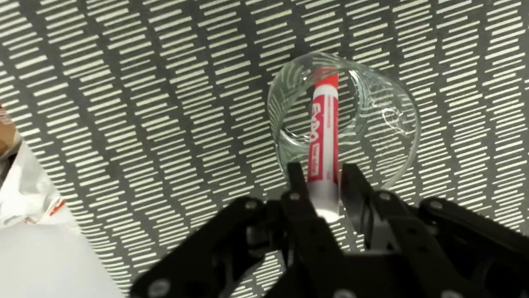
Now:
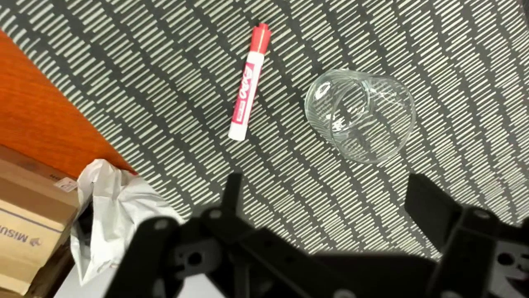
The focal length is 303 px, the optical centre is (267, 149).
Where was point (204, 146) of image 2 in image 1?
[111, 110]
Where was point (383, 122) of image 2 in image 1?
[369, 154]
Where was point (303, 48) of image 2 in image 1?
[289, 15]
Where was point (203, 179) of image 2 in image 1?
[100, 155]
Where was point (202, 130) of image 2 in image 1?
[113, 85]
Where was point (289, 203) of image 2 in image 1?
hidden
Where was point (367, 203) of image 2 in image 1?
hidden
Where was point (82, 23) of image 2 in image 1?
out of view
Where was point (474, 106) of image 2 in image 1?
[492, 171]
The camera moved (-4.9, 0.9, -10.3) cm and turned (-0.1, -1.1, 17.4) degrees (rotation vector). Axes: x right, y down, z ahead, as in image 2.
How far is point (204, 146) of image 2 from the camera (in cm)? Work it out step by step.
Same point in image 1: (111, 110)
Lens distortion: small
With the camera's turn undone = (111, 110) rotated by (0.1, 1.1, -17.4) degrees = (114, 157)
Parallax in x = 114 − 204 = -90 px
Pixels from centre = 114 − 267 = -153 px
Depth = (focal length × move right − pixels from centre × move ahead) / parallax = (303 × (-4.9) − (-153) × (-10.3)) / (-90) = (-1484.7 − 1575.9) / (-90) = -3060.6 / (-90) = 34.0 cm
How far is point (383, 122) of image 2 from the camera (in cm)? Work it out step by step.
Same point in image 1: (369, 154)
Lens distortion: small
With the camera's turn undone = (369, 154) rotated by (0.1, 1.1, -17.4) degrees = (372, 122)
Parallax in x = 372 − 383 = -11 px
Pixels from centre = 372 − 267 = 105 px
Depth = (focal length × move right − pixels from centre × move ahead) / parallax = (303 × (-4.9) − 105 × (-10.3)) / (-11) = (-1484.7 − (-1081.5)) / (-11) = -403.2 / (-11) = 36.7 cm
